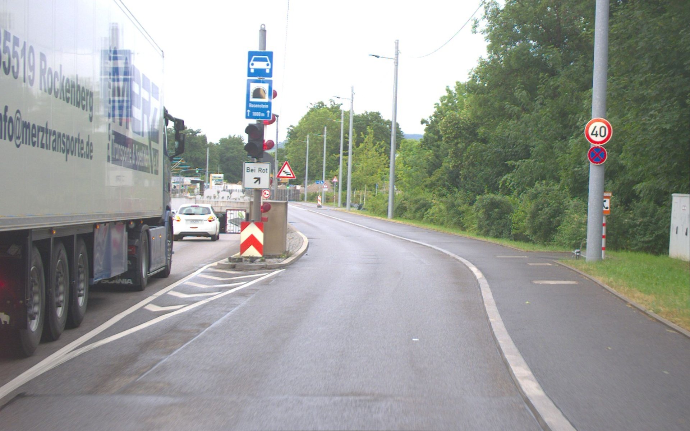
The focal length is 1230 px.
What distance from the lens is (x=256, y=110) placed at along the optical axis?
27131 mm

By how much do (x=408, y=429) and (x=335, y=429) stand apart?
1.61ft

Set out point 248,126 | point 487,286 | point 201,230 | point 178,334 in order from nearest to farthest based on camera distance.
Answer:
point 178,334 < point 487,286 < point 248,126 < point 201,230

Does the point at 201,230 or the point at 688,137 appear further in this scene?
the point at 201,230

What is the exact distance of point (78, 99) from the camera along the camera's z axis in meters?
12.3

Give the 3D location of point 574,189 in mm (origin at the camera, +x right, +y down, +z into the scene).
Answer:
(8442, -802, 44876)

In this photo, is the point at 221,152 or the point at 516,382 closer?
the point at 516,382

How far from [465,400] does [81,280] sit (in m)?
5.44

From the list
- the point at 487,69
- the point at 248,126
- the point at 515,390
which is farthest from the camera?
the point at 487,69

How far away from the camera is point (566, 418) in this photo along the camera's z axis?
27.6 ft

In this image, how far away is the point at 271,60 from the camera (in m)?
27.1

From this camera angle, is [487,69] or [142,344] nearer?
[142,344]

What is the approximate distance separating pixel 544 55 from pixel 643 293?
120 ft

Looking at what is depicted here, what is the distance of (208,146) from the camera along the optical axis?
27159 millimetres

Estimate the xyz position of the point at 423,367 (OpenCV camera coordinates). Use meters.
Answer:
(0.74, 1.42, 11.23)

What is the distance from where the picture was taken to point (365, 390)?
9.83 metres

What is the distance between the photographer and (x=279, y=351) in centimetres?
1217

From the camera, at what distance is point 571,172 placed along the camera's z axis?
43.1m

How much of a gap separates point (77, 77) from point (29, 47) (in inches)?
86.4

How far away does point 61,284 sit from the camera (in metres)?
12.1

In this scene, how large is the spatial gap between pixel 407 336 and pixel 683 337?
2.96 meters

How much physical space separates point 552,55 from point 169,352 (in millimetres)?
44960

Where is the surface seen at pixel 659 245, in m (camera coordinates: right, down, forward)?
(8.35, 0.89, 32.49)
